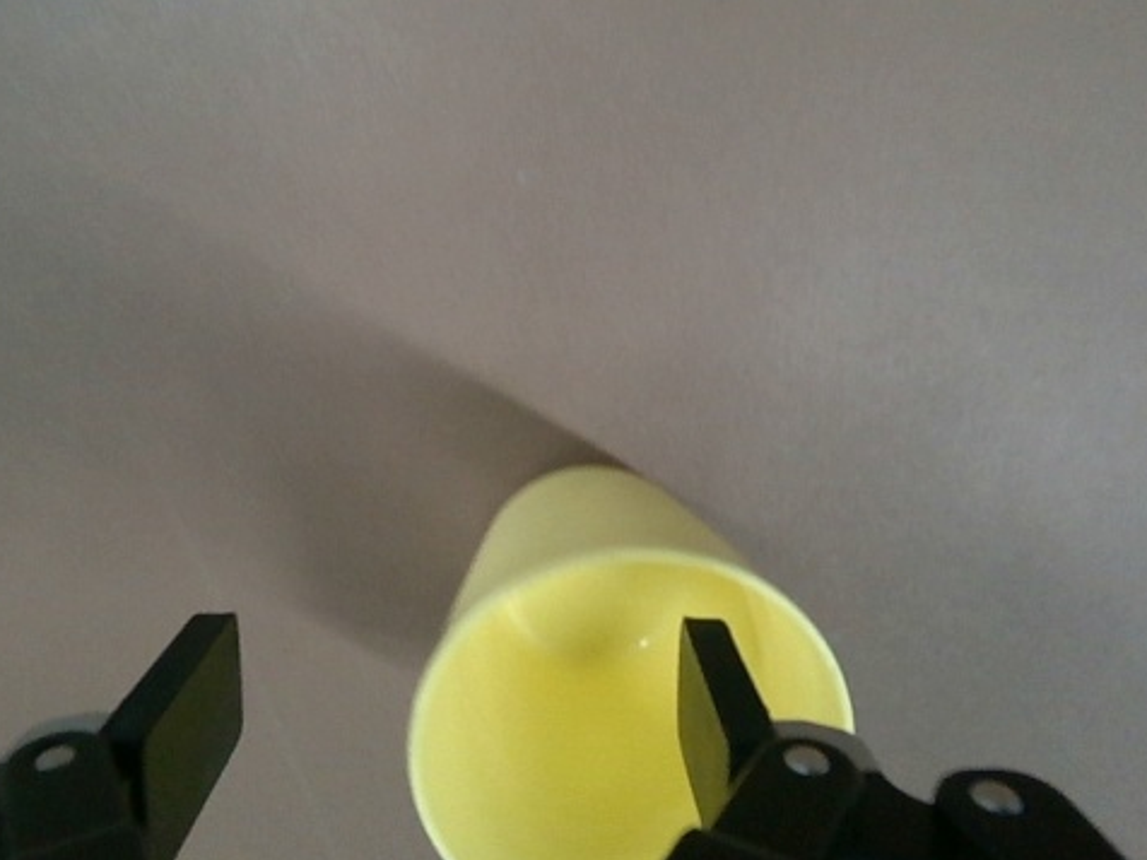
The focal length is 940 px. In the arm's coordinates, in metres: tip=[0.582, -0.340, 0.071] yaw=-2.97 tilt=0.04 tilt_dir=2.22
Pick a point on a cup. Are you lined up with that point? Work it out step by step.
Cup: at (543, 740)
Where the gripper would land: (457, 688)
Gap right in the image: about 0.017 m
Gap up in the image: about -0.032 m
Image right, in the arm's axes = (cos(yaw), sin(yaw)) = (cos(-2.97), sin(-2.97)) = (-0.985, -0.171)
Image up, in the arm's axes = (-sin(yaw), cos(yaw)) = (0.171, -0.985)
Move = gap right * image right + gap up * image up = 0.017 * (-0.985, -0.171) + (-0.032) * (0.171, -0.985) = (-0.022, 0.029) m
Target = tip + move = (0.582, -0.340) + (-0.022, 0.029) = (0.560, -0.311) m
Length of the move = sqrt((-0.022)^2 + 0.029^2) = 0.036 m
Lined up (within 0.02 m)? 0.036 >= 0.02, so no
